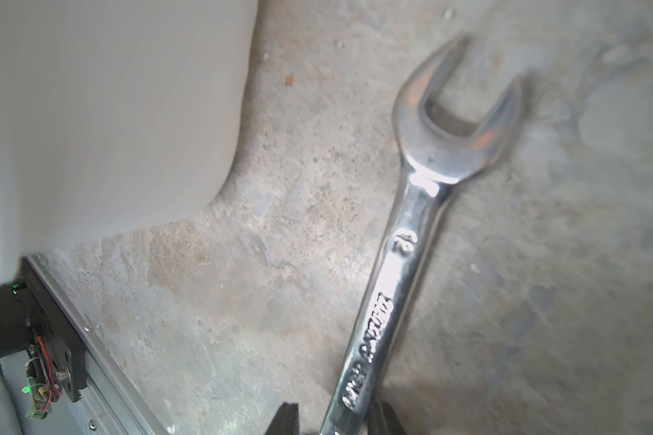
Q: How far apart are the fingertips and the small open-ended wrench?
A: 7.7 cm
